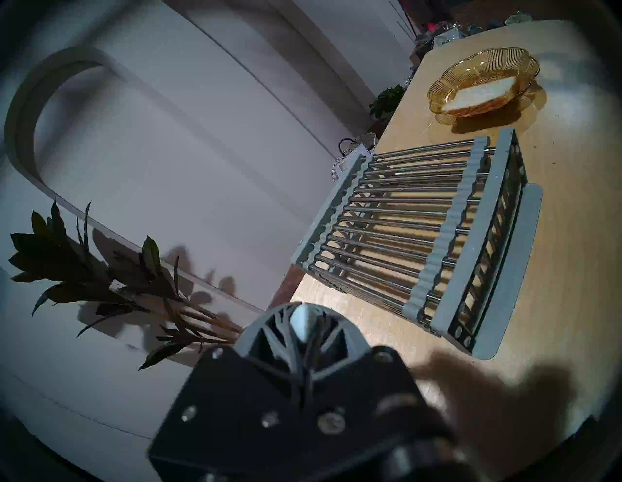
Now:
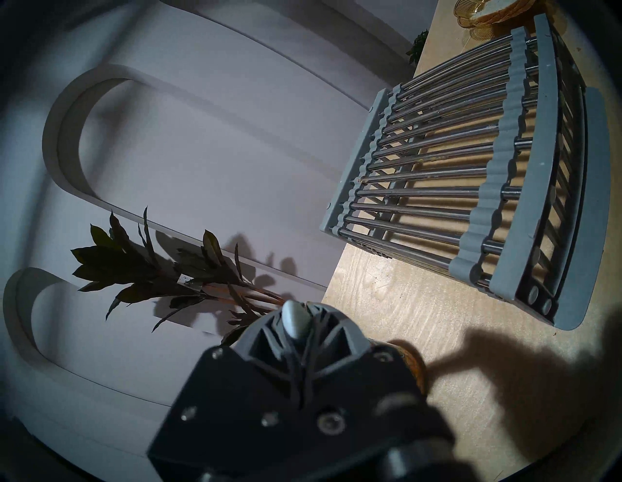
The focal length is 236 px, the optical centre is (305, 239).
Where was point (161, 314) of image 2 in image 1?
[87, 320]
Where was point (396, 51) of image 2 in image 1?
[359, 99]
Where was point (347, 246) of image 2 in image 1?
[306, 277]
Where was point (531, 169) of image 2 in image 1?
[465, 251]
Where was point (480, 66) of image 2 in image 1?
[441, 160]
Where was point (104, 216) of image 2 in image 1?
[47, 204]
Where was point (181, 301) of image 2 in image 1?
[110, 308]
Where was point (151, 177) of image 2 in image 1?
[98, 170]
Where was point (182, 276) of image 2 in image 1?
[114, 282]
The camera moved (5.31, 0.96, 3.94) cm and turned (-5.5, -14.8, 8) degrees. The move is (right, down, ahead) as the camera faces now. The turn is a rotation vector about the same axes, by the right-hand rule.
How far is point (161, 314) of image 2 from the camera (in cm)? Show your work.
Match in image 1: (87, 320)
Lens distortion: too large to triangulate
Estimated depth ≈ 132.0 cm
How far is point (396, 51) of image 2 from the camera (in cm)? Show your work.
Match in image 1: (359, 99)
Lens distortion: too large to triangulate
Estimated depth ≈ 177.0 cm
